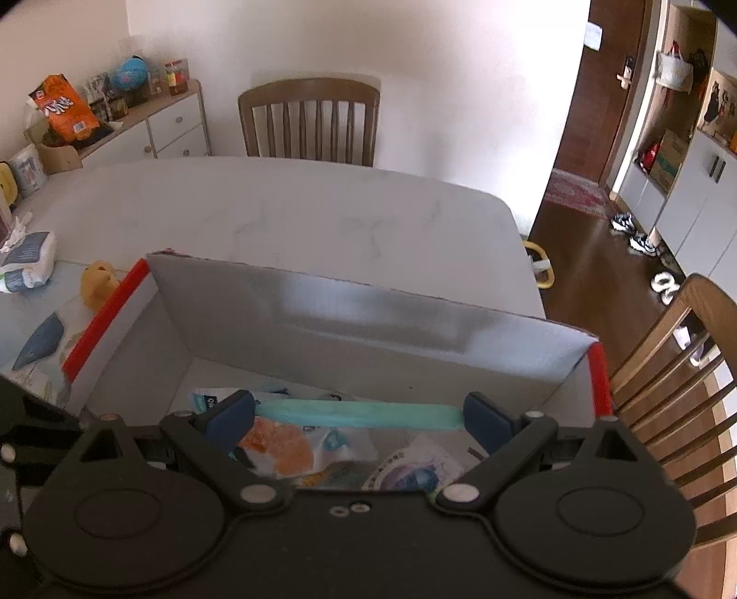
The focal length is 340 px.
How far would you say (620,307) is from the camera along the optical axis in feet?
4.587

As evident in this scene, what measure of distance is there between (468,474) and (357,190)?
43.4 cm

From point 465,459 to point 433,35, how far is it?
1076mm

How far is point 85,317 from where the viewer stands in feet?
0.952

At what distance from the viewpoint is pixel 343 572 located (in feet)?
0.123

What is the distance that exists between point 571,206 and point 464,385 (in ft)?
7.784

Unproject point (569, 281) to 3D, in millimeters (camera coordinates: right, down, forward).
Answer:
(1040, -171, 1492)

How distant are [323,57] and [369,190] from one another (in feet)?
2.586

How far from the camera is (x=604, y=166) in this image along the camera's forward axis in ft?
7.035

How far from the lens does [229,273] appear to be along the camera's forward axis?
0.183 m

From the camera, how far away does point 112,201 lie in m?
0.454

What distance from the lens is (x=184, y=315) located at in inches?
8.63

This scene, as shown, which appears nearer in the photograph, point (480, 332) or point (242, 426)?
point (242, 426)

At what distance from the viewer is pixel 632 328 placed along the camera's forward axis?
51.44 inches

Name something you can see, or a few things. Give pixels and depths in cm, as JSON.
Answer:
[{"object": "white table", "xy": [322, 208], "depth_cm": 41.5}, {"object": "yellow toy", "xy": [96, 281], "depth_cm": 26.1}, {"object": "box", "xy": [369, 322], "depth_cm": 18.7}]

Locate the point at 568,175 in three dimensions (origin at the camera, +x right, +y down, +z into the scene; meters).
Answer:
(1.695, -1.149, 2.277)

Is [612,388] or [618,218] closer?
[612,388]

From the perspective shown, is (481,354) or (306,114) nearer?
(481,354)
